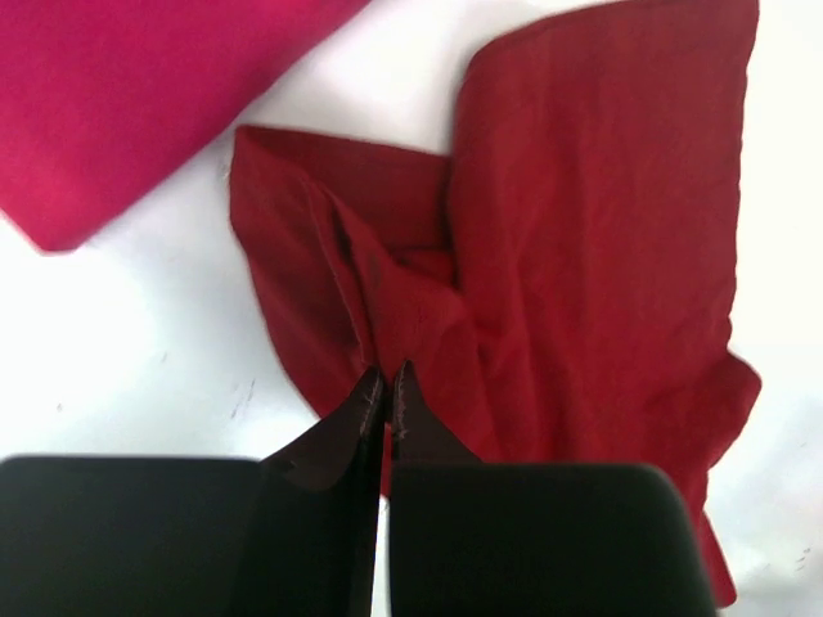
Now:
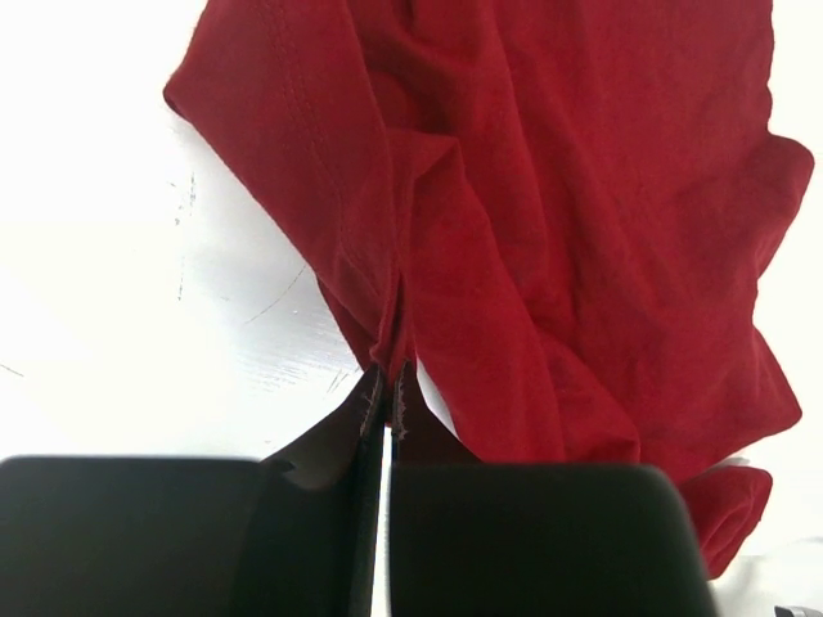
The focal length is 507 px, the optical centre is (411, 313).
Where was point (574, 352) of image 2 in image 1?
hidden
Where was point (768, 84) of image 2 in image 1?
[729, 316]
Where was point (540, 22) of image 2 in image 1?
[553, 271]
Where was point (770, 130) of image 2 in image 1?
[728, 350]
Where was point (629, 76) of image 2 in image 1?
[618, 309]
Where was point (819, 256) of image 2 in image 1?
[763, 444]
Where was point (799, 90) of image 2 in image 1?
[753, 319]
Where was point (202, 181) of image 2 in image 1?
[261, 386]
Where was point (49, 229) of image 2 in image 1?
[128, 420]
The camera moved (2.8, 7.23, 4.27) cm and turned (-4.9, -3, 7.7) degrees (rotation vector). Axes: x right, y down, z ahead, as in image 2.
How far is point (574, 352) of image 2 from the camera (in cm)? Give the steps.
Same point in image 1: hidden, so can't triangulate
Depth ≈ 28.7 cm
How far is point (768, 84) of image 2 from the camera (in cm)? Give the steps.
Same point in image 1: (729, 316)
Lens distortion: small
Without the rotation = (729, 316) rotated by (4.9, 3, -7.7) degrees = (764, 226)
Disparity in y = 226 − 84 = 142 px
Pixels from centre = 226 − 313 = -87 px
Depth = (focal length × move down − pixels from centre × move ahead) / disparity = (507 × 7.23 − (-87) × 4.27) / 142 = (3665.61 − (-371.49)) / 142 = 4037.1 / 142 = 28.4 cm
